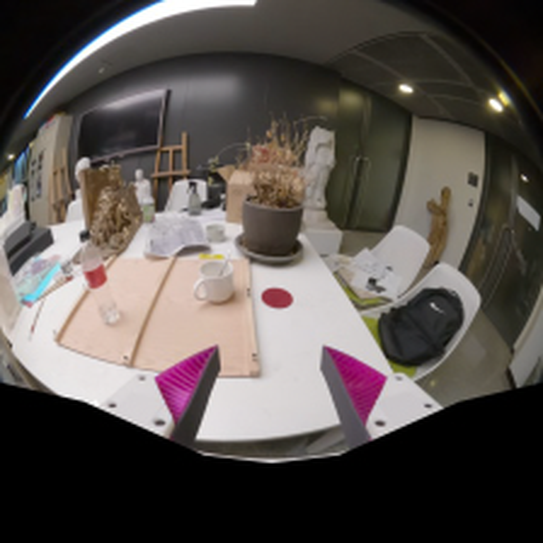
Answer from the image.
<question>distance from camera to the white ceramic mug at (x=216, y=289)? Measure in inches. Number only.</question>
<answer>20.2</answer>
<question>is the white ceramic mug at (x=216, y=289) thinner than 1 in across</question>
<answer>no</answer>
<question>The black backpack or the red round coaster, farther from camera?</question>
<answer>black backpack</answer>
